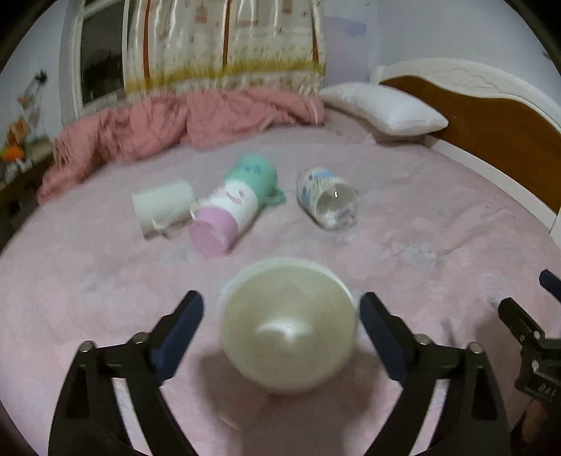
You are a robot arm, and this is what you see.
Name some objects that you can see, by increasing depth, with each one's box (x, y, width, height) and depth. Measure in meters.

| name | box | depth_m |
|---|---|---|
| green white pink cup | [189, 155, 97, 100] | 0.285 |
| white pillow | [318, 82, 130, 54] | 0.669 |
| pink blanket | [38, 86, 286, 117] | 0.865 |

